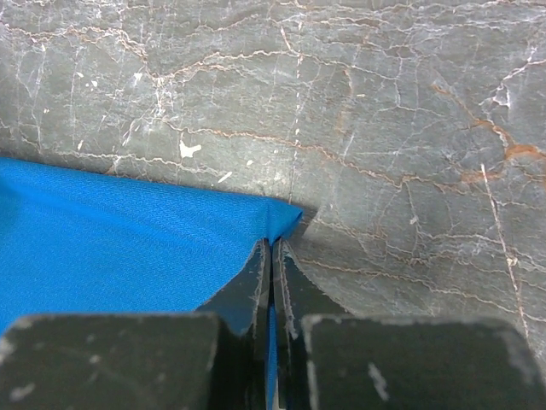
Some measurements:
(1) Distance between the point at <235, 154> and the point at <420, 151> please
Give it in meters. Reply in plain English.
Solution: About 0.077m apart.
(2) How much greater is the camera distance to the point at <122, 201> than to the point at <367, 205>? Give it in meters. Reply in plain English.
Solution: Around 0.029m, I think.
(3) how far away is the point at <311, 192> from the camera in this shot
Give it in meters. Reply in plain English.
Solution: It's about 0.153m away.
